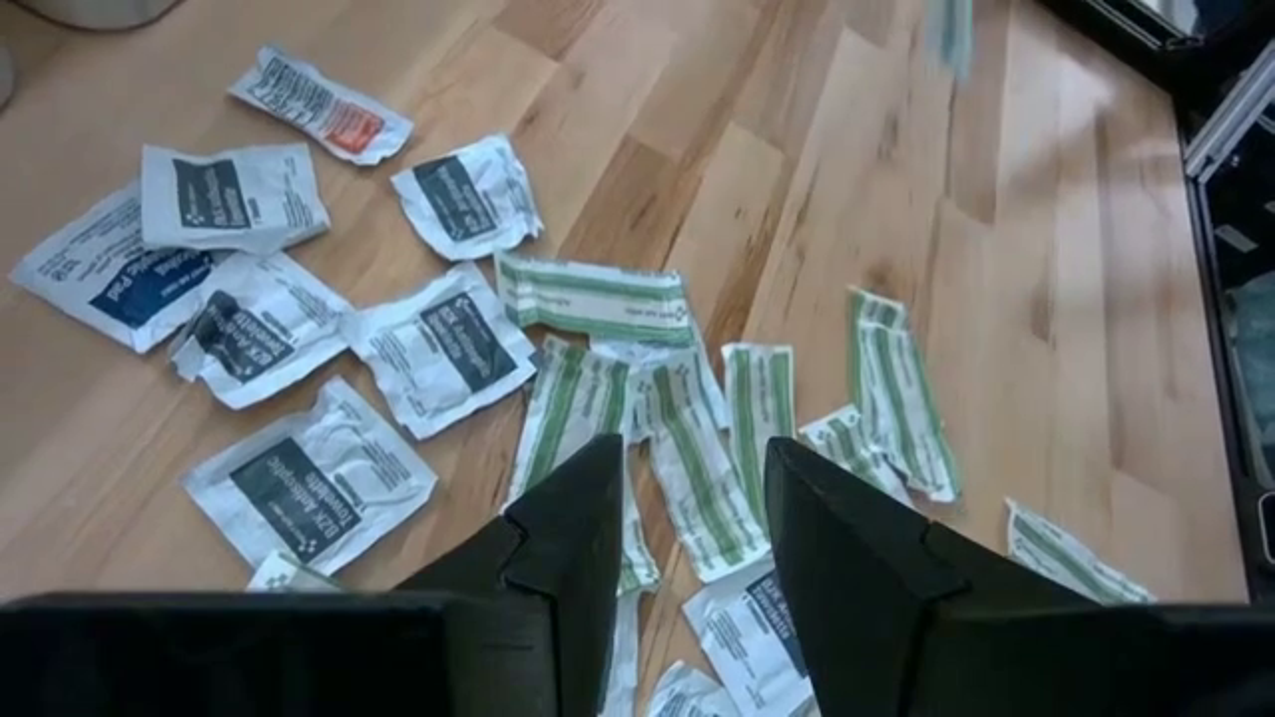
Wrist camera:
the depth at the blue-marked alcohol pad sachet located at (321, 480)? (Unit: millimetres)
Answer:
200 millimetres, roughly.
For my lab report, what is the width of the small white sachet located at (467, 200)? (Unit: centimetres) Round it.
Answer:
5 centimetres or so.
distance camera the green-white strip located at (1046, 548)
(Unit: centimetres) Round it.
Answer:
That's 30 centimetres.
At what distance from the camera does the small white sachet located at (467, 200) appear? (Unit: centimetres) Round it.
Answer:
Roughly 26 centimetres.
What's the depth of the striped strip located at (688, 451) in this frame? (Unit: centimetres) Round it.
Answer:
The striped strip located at (688, 451) sits about 25 centimetres away.
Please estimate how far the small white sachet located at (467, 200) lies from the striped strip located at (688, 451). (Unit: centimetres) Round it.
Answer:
13 centimetres
